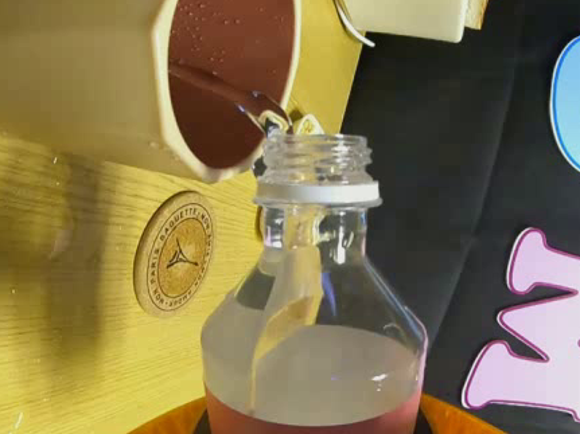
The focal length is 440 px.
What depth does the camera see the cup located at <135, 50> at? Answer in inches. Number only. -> 3.2
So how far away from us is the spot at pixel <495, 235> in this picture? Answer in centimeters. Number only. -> 62.3
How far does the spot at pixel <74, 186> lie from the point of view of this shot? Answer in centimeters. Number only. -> 18.8
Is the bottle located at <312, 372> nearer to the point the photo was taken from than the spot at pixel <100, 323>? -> yes
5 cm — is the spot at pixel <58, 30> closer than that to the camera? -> no
